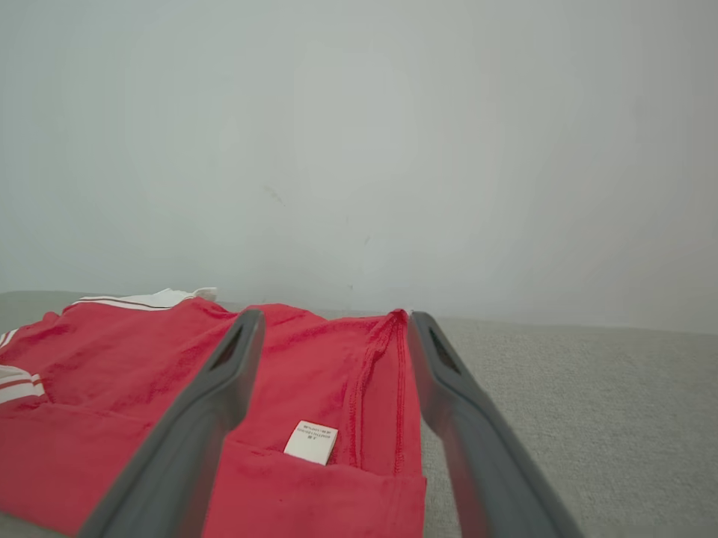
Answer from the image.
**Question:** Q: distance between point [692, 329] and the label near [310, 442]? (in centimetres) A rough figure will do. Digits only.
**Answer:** 70

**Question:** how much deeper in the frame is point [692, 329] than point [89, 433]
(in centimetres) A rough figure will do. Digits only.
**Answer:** 39

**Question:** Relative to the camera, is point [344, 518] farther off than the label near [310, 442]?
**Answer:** no

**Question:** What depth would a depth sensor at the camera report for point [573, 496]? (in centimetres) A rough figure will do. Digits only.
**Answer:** 21

